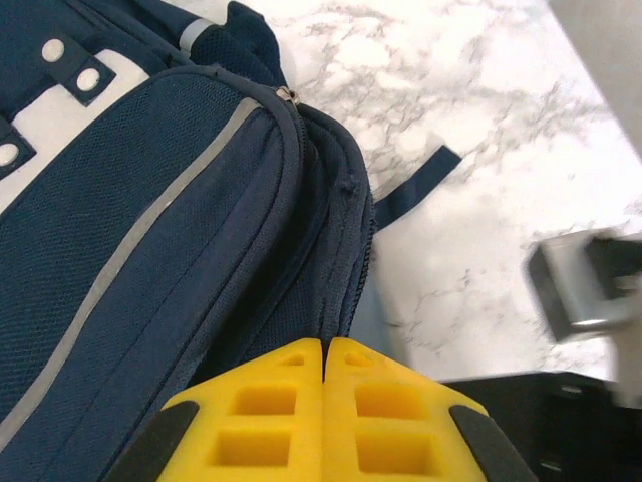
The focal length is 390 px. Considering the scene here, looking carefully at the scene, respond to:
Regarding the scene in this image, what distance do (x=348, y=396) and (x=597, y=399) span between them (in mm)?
109

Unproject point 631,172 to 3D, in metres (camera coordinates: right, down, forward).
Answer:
(0.344, -0.074, 0.428)

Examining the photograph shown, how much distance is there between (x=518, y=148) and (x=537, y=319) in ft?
0.58

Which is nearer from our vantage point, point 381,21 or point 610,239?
point 610,239

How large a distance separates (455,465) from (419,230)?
0.31 m

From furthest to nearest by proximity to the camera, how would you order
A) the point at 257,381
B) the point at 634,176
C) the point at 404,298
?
the point at 634,176 → the point at 404,298 → the point at 257,381

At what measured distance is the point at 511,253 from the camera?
0.36 metres

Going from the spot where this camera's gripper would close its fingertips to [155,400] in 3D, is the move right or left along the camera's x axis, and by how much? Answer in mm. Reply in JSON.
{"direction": "left", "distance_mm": 49}

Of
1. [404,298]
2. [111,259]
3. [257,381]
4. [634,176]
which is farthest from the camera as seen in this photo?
[634,176]

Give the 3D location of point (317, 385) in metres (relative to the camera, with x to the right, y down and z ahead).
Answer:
(0.000, 0.026, 0.070)

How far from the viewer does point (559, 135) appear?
1.385 feet

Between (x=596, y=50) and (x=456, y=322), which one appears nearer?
(x=456, y=322)

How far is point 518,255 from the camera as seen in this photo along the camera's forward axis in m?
0.36

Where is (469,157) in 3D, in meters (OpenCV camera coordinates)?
(0.149, -0.081, 0.387)

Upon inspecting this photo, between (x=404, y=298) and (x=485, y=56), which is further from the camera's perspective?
(x=485, y=56)

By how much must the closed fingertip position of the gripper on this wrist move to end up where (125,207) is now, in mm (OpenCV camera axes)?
(-79, -43, 63)

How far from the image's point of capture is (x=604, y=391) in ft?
0.42

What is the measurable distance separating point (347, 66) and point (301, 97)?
0.06m

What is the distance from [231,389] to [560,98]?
50.4 cm

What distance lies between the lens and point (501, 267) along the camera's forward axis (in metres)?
0.36

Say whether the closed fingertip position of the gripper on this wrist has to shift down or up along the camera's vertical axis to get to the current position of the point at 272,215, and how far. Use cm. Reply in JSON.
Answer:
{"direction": "up", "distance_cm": 3.7}

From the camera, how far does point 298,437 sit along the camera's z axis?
5.6 cm

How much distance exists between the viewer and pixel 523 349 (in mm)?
337

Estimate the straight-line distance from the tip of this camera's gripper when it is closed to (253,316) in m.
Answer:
0.04

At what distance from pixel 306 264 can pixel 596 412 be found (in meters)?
0.11

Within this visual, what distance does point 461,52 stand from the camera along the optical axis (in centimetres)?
42.8

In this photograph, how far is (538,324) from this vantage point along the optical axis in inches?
13.67
